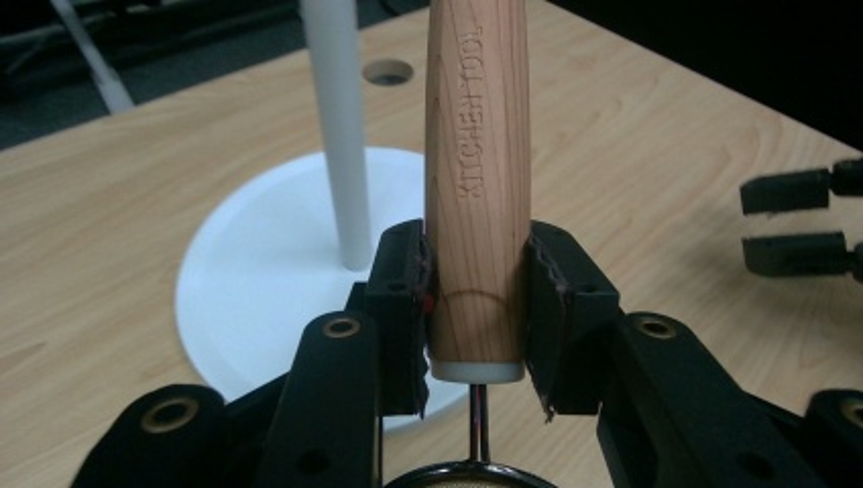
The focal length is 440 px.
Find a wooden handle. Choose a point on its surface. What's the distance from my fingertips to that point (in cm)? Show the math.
Where the fingertips would meet: pixel (470, 252), depth ≈ 11.2 cm
Wooden handle: pixel (477, 125), depth ≈ 9.4 cm
Ahead = object depth - fingertip depth = 9.4 - 11.2 = -1.8 cm
Right of the fingertips ≈ 0.0 cm
Down from the fingertips ≈ -2.7 cm
Distance = √(ahead² + right² + down²) = √((-1.8)² + 0.0² + (-2.7)²) = 3.2 cm
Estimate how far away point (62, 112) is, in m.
1.277
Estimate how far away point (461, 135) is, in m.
0.094
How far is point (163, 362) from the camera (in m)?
0.239
